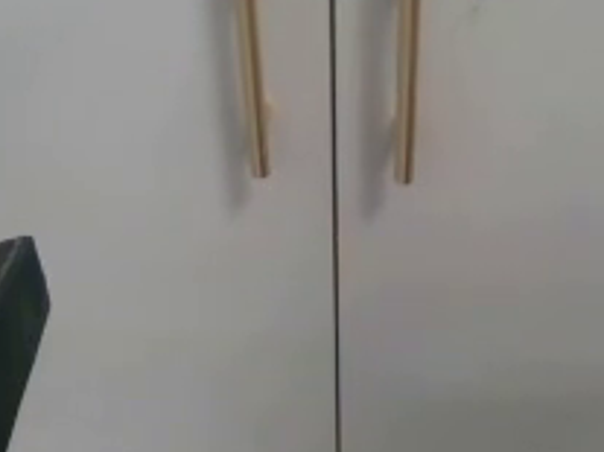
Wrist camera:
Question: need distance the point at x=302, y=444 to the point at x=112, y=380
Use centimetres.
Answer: 15.0 centimetres

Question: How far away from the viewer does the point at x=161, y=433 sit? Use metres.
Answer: It's roughly 0.720 metres from the lens.

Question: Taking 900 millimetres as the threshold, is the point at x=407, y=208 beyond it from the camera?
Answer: No

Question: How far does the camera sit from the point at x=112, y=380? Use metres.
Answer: Close to 0.684 metres.

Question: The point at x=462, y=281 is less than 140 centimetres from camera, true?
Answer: Yes

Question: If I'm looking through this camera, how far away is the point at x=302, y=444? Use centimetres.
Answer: It's roughly 71.6 centimetres from the lens.

